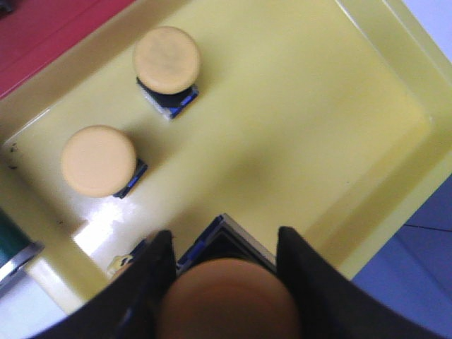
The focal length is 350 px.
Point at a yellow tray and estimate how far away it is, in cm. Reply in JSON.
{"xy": [316, 130], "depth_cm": 29.0}
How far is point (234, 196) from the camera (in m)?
0.28
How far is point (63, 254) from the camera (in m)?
0.24
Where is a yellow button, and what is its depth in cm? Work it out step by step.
Location: (167, 56)
Edges: (167, 27), (167, 94)
Size in pixels = 94 - 27 = 67 px
Actual size ≈ 3.9 cm
Depth = focal length · actual size / size in pixels = 350 · 3.9 / 67 = 20.4 cm
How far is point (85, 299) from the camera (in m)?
0.23
